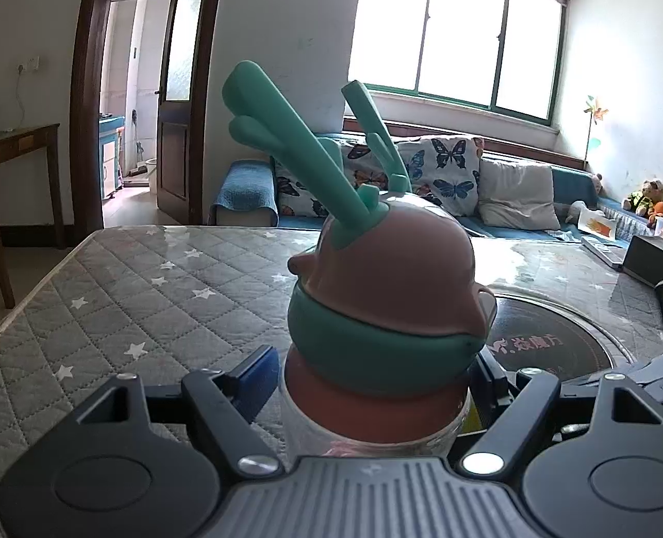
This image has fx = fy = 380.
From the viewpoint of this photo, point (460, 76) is 9 feet away.
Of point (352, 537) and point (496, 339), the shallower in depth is point (352, 537).
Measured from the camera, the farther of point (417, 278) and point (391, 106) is point (391, 106).
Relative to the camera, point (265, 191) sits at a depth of 5 feet.
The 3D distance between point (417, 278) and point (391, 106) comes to 10 feet.
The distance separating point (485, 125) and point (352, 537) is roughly 11 feet.
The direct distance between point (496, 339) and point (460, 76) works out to 10 feet.
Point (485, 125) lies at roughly 10 feet from the camera.
